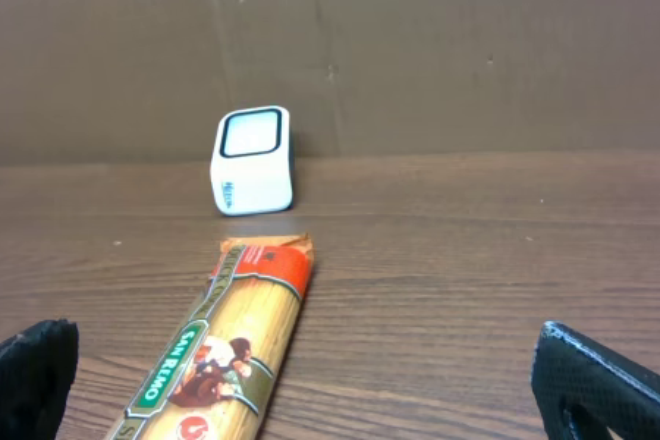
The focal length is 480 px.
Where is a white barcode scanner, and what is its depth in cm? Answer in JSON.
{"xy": [251, 162], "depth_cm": 53.1}
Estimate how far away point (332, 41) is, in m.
0.60
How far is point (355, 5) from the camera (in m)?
0.57
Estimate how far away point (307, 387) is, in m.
0.32
